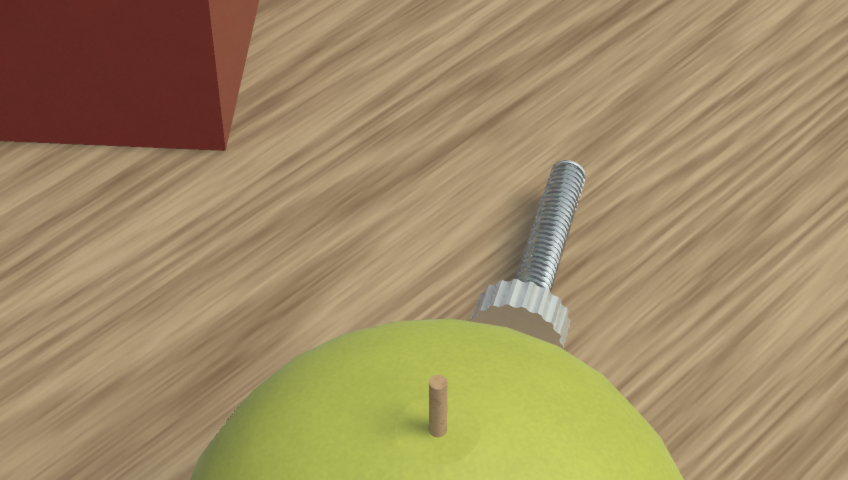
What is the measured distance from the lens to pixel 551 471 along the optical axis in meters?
0.222

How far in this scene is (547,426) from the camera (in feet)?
0.744

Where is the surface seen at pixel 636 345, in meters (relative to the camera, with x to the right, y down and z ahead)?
(0.044, 0.022, 0.335)

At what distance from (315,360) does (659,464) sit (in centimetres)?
5.2

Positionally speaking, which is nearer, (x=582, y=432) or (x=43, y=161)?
(x=582, y=432)

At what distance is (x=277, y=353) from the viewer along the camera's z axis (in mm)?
333

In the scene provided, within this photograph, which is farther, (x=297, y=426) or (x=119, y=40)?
(x=119, y=40)

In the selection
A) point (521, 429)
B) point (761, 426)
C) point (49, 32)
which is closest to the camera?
point (521, 429)

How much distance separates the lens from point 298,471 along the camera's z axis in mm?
223

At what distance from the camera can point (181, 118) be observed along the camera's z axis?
1.212 ft

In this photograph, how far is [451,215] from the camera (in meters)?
0.362

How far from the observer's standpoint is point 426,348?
237 mm

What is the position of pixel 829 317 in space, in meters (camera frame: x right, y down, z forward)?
(0.084, 0.016, 0.340)

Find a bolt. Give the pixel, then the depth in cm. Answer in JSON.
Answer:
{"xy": [538, 265], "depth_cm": 33.3}

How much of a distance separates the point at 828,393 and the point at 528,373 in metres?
0.113

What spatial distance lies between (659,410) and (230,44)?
131 millimetres

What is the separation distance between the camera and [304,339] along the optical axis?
33.6 centimetres

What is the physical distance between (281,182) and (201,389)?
62mm
